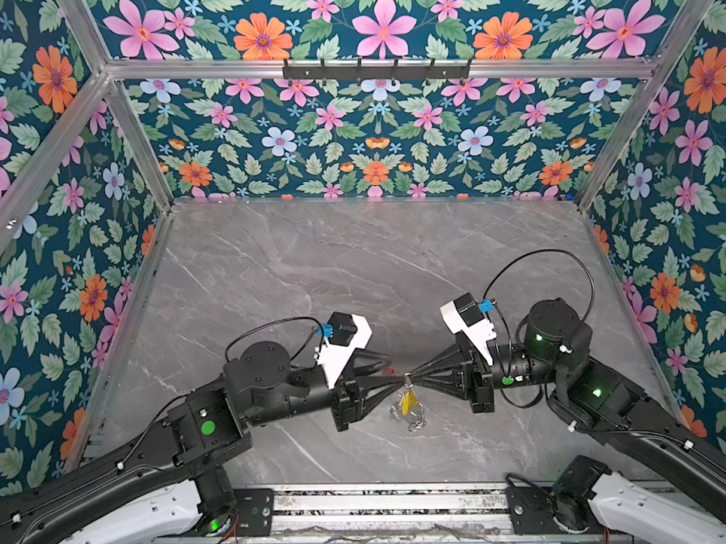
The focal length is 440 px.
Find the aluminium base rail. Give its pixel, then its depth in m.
(396, 513), 0.768 m
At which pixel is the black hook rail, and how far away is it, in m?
(323, 73), 0.937 m
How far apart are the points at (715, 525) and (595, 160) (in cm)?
87.4
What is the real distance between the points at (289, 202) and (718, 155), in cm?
96.0
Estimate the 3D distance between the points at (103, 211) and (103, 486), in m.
0.700
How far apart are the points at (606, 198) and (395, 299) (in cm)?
65.2
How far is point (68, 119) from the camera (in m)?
0.829
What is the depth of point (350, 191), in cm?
125.4
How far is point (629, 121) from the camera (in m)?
1.038
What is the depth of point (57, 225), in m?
0.839
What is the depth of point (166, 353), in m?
0.952
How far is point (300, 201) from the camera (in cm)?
125.4
